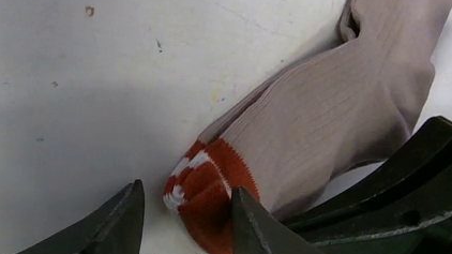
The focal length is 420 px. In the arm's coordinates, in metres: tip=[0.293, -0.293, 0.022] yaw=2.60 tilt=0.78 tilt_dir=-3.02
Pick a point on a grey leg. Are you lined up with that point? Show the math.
Grey leg: at (347, 94)
Spot straight below the gripper: (175, 186)
Offset right in the picture ≈ 0.096 m
Offset up in the picture ≈ 0.017 m
Picture right, in the arm's axes = (cos(yaw), sin(yaw)) = (cos(2.60), sin(2.60)) = (-0.857, 0.516)
Picture up, in the arm's axes = (-sin(yaw), cos(yaw)) = (-0.516, -0.857)
Move = offset right * picture right + offset up * picture up = 0.096 * (-0.857, 0.516) + 0.017 * (-0.516, -0.857) = (-0.091, 0.035) m
New position = tip + move = (0.293, -0.293) + (-0.091, 0.035) = (0.202, -0.258) m
Length of the move = sqrt((-0.091)^2 + 0.035^2) = 0.097 m
Lined up (within 0.02 m)? 0.097 >= 0.02, so no
